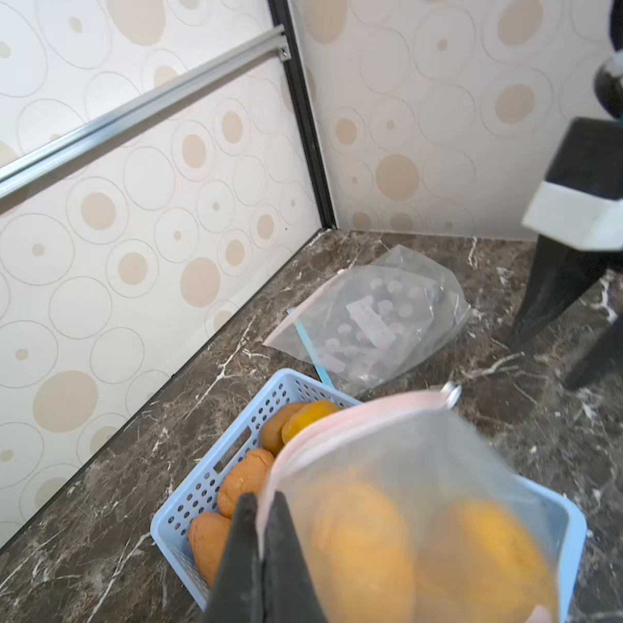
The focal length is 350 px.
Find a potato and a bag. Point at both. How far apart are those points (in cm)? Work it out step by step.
Potato: at (245, 478), depth ≈ 42.4 cm
Bag: at (391, 310), depth ≈ 62.4 cm
Offset in the image plane ≈ 31.6 cm
Depth offset = 62.4 − 42.4 = 20.0 cm
Straight-line distance = √(offset in the image plane² + depth offset²) = √(31.6² + 20.0²) = 37.4 cm
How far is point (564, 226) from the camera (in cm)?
15.0
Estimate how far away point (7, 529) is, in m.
0.583
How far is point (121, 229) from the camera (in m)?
0.630
